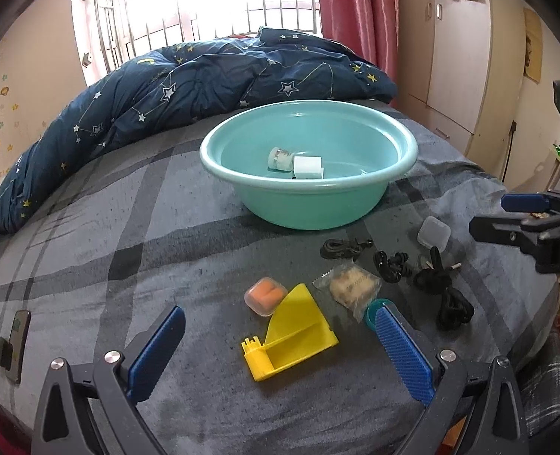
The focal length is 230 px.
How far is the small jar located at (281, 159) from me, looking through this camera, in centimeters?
34.5 centimeters.
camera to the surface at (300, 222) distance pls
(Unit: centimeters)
24.6 centimeters.
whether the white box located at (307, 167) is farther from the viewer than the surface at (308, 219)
Yep.
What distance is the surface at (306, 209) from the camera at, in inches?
8.8 inches.
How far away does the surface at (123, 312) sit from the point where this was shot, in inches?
8.1 inches.
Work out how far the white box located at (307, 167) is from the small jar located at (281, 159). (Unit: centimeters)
5.0 centimeters.
